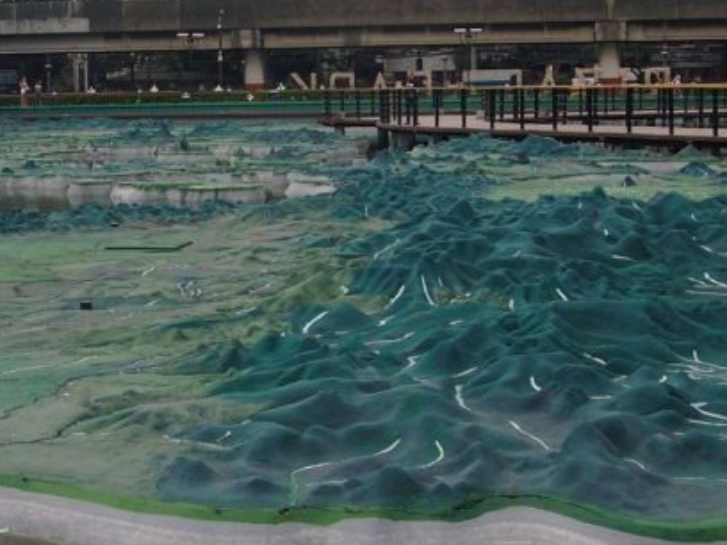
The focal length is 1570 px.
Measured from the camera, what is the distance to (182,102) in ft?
247

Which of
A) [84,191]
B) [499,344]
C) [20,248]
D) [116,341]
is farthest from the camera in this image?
[84,191]

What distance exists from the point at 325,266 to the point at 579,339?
4.37 meters

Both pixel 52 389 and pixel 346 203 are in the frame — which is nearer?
pixel 52 389

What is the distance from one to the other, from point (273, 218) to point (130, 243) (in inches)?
106

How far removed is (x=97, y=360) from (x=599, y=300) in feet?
12.7

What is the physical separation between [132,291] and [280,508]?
783 cm

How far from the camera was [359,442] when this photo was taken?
9122mm

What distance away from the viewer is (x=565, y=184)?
2472 centimetres

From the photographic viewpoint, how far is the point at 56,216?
2241 centimetres

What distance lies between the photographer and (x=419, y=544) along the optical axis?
26.2ft

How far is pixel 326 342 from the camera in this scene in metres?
11.5

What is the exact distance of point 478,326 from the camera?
11.1 m

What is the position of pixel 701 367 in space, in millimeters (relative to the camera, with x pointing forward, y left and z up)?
(11101, -2346, -667)

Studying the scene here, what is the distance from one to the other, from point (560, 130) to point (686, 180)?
41.5 ft

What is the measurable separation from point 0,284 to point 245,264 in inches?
109

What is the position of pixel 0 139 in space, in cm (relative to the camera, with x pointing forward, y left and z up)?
(5129, 1192, 437)

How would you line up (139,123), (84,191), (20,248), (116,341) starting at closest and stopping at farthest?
(116,341) → (20,248) → (84,191) → (139,123)

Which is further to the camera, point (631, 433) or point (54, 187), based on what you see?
point (54, 187)

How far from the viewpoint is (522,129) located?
37231mm

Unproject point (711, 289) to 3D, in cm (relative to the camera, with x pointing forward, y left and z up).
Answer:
(1443, -314, -16)

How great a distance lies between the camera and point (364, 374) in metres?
10.4
